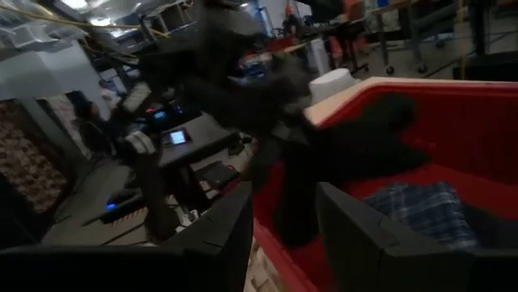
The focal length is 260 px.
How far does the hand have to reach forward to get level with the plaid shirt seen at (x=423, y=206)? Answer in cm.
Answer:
23.4
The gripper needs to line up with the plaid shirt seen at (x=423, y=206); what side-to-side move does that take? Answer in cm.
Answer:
right: 22.9
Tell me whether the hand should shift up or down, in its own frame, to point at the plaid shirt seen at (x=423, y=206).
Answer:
down
